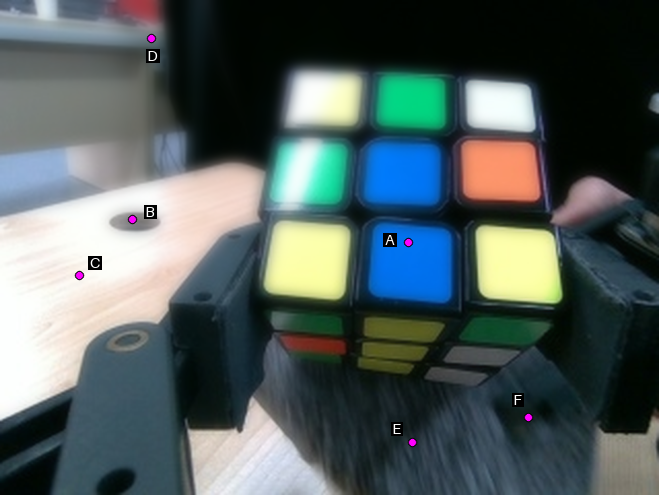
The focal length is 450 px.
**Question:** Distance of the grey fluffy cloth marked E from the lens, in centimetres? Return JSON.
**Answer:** {"result_cm": 13.8}

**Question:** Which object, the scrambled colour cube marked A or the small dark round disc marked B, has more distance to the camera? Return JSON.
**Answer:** {"result": "small dark round disc"}

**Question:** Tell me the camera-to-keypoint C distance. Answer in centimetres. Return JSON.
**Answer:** {"result_cm": 38.3}

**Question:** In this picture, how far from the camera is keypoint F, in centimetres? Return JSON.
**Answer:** {"result_cm": 13.4}

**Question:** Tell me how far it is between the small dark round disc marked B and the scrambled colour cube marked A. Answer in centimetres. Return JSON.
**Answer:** {"result_cm": 45.8}

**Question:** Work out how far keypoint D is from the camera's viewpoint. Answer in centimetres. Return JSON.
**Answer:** {"result_cm": 170.6}

